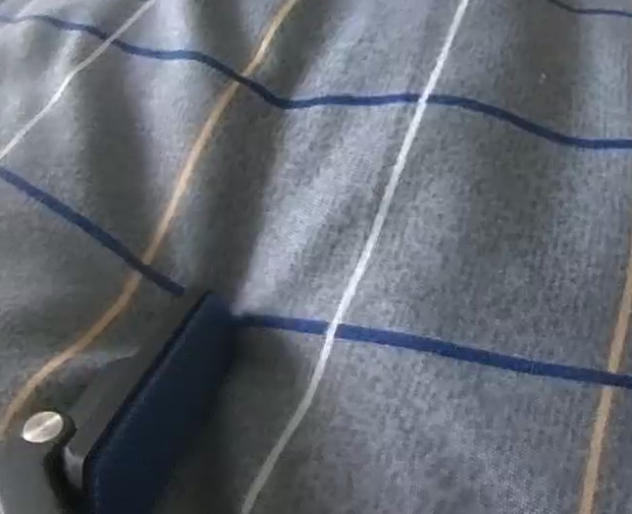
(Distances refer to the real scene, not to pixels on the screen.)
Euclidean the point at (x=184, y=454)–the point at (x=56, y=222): 5.5 cm
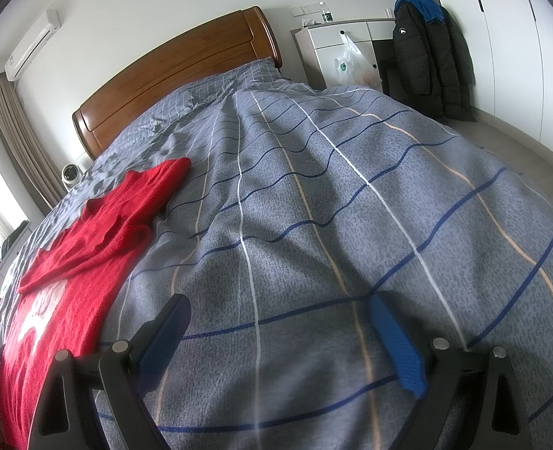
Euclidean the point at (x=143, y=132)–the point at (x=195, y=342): 138.7 cm
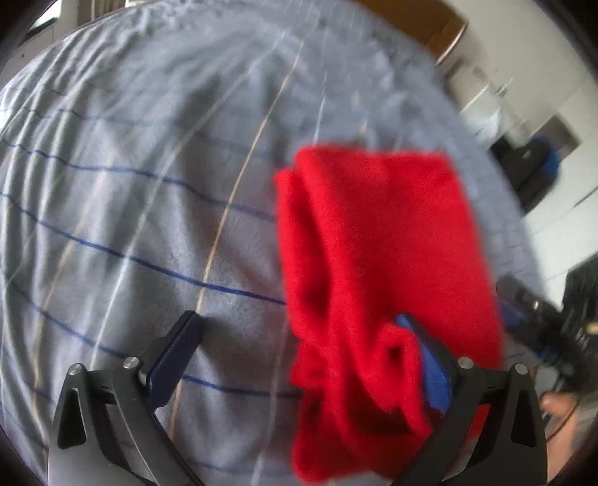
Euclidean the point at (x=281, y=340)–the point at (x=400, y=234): 10.3 cm
